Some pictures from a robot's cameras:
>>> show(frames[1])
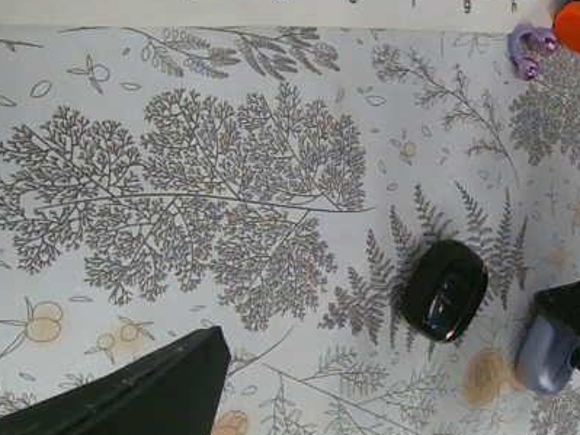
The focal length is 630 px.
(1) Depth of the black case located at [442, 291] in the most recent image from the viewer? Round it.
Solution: approximately 0.31 m
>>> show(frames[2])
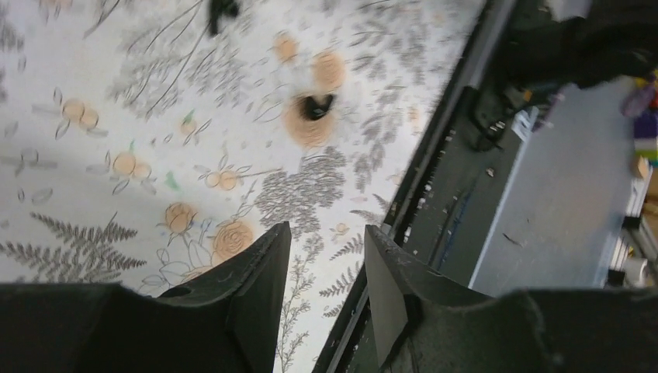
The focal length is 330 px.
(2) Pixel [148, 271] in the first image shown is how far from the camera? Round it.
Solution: approximately 0.26 m
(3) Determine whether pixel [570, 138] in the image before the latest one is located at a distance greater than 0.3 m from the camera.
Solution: yes
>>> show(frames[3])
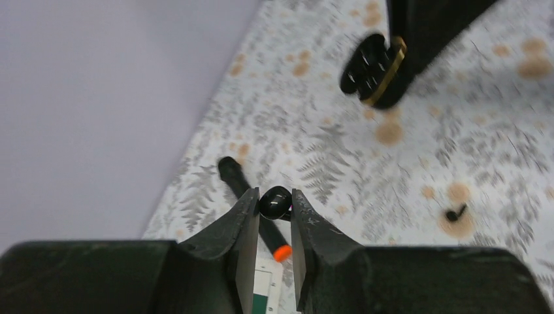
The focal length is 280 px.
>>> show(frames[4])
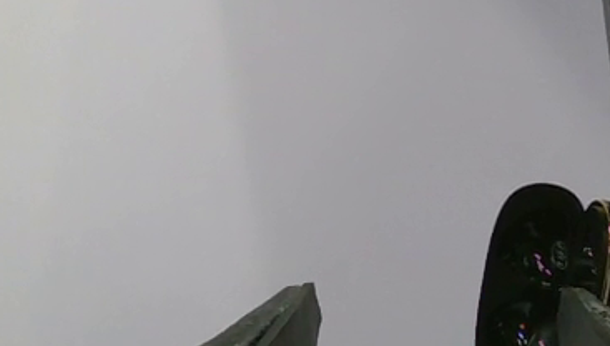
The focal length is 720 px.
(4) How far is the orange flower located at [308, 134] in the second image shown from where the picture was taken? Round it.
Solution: approximately 0.26 m
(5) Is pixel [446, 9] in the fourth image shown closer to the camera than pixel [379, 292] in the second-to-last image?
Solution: no
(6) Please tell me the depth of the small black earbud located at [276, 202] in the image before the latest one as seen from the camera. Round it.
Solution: approximately 0.14 m
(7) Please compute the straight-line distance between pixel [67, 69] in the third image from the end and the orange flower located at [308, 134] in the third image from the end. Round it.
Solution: approximately 0.15 m
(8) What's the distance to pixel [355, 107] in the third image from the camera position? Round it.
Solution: approximately 0.53 m
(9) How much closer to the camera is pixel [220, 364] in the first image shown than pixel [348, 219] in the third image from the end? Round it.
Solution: 0.13 m
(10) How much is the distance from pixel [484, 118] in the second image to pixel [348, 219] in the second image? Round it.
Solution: approximately 0.20 m
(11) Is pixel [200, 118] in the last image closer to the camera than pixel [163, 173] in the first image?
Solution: no
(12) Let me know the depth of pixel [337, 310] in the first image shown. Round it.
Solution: approximately 0.31 m
